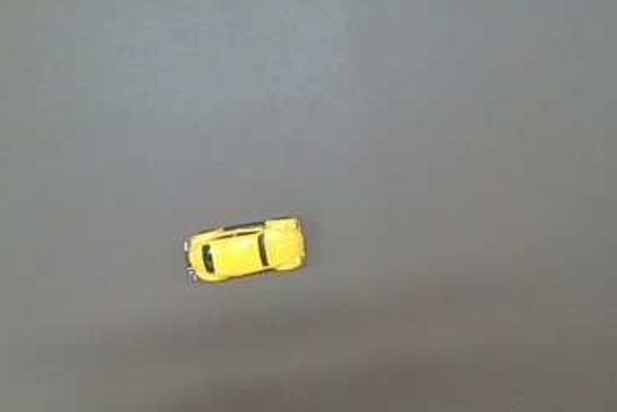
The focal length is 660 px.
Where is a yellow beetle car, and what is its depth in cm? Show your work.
Pixel: (227, 253)
Opposite edges: (185, 259), (304, 241)
Span in pixels = √((304 - 185)² + (259 - 241)²) = 120 px
Real span ≈ 10.9 cm
Depth = focal length · real span / span in pixels = 660 · 10.9 / 120 = 60.0 cm
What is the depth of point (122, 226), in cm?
61.2
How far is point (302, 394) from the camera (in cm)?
64.7
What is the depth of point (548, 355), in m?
0.648
